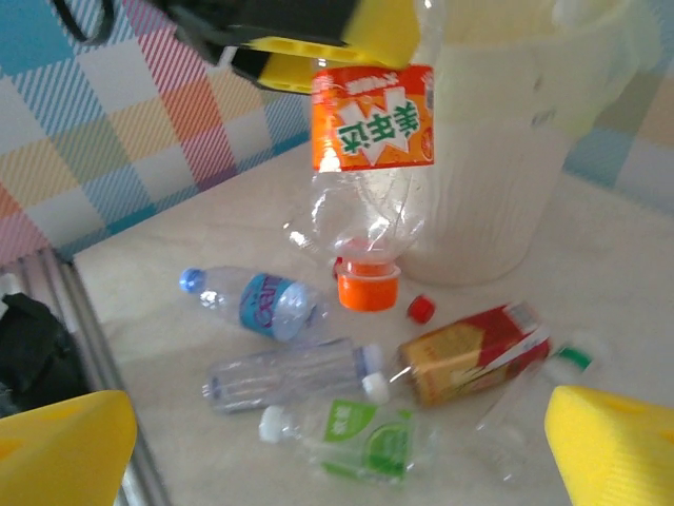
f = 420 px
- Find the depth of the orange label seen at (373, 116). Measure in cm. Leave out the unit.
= 17.0
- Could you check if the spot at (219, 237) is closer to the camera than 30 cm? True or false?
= False.
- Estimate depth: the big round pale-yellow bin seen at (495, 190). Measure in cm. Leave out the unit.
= 40.8
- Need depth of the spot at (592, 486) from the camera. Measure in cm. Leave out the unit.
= 7.9
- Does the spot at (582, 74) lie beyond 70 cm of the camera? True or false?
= False.
